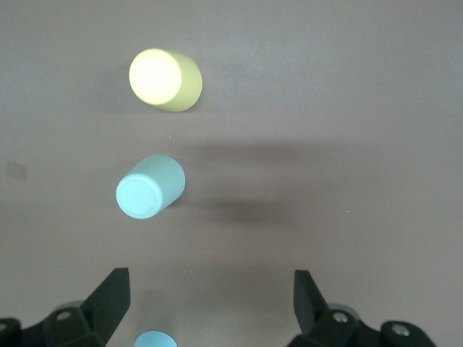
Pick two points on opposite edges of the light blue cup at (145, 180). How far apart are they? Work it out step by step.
True span ≈ 6.2 cm
Opposite edges: (135, 166), (165, 207)
Apparent span = √((165 − 135)² + (207 − 166)²) = 51 px
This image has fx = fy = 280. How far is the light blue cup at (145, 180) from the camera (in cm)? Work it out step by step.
Distance = focal length × true span ÷ apparent span = 280 × 6.2 ÷ 51 = 34.0 cm
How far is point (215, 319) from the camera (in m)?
0.46
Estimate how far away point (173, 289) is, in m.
0.45
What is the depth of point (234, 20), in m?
0.35
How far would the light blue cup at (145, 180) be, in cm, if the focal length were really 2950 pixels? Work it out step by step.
Distance = focal length × true span ÷ apparent span = 2950 × 6.2 ÷ 51 = 358.6 cm
